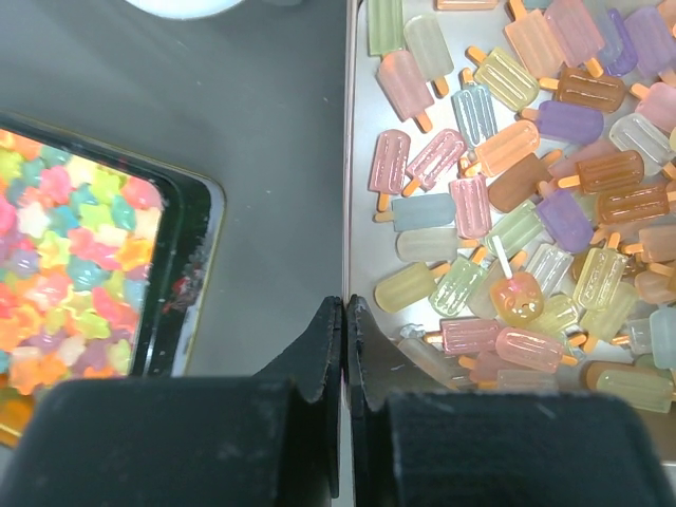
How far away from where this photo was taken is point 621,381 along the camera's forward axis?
182mm

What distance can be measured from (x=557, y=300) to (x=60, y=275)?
0.899 feet

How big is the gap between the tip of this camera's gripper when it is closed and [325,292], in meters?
0.081

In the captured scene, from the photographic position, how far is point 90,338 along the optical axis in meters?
0.249

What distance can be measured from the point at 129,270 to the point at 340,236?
0.125 meters

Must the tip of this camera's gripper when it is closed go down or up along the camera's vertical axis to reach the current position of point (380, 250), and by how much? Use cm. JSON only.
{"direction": "up", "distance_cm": 2.1}

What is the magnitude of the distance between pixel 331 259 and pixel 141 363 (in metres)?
0.109

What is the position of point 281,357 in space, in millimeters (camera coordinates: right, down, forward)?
(-14, 23, 92)

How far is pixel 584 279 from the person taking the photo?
182mm

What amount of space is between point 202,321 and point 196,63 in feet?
0.482

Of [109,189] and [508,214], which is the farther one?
[109,189]

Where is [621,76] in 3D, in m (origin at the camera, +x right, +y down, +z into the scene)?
(0.115, -0.073, 0.168)

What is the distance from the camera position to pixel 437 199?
183 mm

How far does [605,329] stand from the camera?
183mm

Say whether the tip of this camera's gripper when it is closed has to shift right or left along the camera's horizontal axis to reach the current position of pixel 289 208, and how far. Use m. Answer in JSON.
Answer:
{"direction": "left", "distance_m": 0.030}

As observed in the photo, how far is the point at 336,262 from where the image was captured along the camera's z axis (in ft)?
0.740

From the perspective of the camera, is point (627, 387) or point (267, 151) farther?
point (267, 151)

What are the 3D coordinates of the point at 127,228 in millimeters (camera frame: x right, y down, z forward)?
(-124, -15, 236)

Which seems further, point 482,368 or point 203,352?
point 203,352

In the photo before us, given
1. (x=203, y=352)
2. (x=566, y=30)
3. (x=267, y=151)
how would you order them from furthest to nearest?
(x=203, y=352) > (x=267, y=151) > (x=566, y=30)

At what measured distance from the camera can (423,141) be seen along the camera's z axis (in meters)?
0.181

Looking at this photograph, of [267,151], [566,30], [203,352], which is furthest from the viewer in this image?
[203,352]

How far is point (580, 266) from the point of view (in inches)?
7.15

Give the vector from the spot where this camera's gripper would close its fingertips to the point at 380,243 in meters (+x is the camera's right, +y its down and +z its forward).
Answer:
(0.016, -0.024, 0.039)

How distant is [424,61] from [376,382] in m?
0.148

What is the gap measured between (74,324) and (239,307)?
105mm

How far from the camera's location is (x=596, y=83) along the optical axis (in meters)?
0.169
